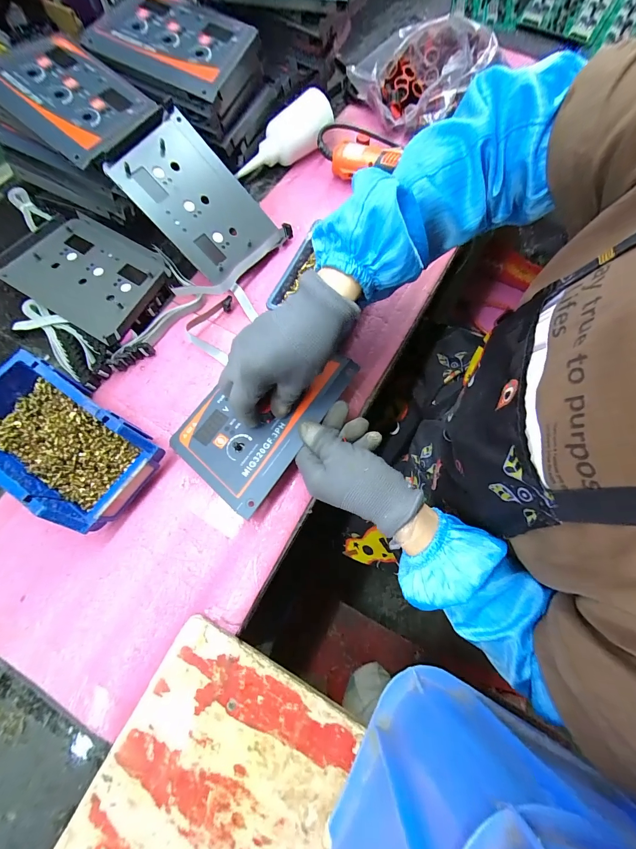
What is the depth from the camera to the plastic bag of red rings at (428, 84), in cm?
49.4
